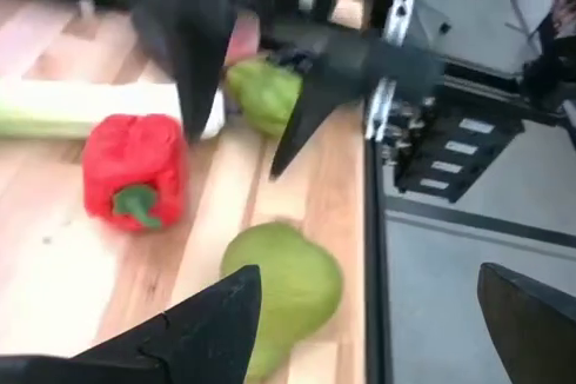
**Question:** To get the leek sliding away from the red pepper at x=134, y=163, which side of it do I hit, right or left, camera view?
[A] right [B] left
**Answer:** A

**Question:** When the red pepper at x=134, y=163 is spotted after the green pear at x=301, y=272 during a straight side-to-side glance across the photo, toward which side, right or left, is the glance moving?
[A] left [B] right
**Answer:** A

**Question:** Counting the leek and the green pear, how many lie further right in the image than the green pear: one or none?
[A] one [B] none
**Answer:** B

